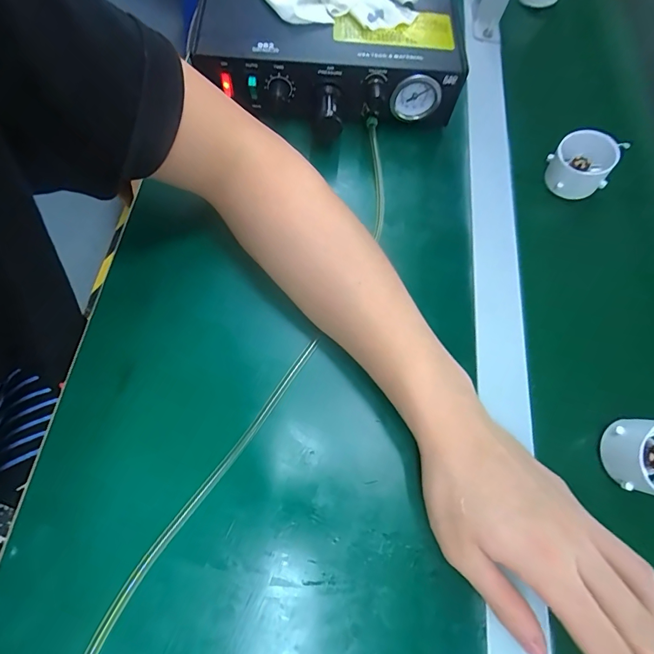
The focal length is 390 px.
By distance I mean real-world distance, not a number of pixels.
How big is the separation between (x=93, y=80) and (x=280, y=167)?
0.119m

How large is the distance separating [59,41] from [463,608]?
38.2 cm

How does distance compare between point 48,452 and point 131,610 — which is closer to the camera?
point 131,610

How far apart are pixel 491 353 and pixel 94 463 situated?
29.7 centimetres

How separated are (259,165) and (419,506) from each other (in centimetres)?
26.1

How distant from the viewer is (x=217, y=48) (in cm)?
33.9

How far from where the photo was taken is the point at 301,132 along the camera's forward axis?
1.246ft

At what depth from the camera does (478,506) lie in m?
0.222

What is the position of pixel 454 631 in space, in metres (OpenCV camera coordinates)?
(0.076, 0.182, 0.235)

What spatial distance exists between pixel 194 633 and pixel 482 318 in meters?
0.292

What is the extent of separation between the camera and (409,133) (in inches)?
15.26

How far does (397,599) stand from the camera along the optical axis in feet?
0.801

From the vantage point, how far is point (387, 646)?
234 millimetres

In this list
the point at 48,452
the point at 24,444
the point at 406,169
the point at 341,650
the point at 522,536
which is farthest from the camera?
the point at 406,169

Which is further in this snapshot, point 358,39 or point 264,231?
point 358,39

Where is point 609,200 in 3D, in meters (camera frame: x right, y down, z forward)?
(0.733, -0.327, 1.019)

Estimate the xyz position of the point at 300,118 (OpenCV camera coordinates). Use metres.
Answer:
(-0.025, -0.199, 0.375)

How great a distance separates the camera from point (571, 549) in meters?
0.209

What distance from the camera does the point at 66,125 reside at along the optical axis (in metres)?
0.207

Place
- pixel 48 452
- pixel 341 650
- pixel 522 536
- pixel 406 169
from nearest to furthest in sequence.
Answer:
pixel 522 536 < pixel 341 650 < pixel 48 452 < pixel 406 169

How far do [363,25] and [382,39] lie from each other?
0.085ft

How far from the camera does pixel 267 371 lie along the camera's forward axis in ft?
1.007

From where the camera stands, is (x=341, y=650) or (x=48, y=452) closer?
(x=341, y=650)
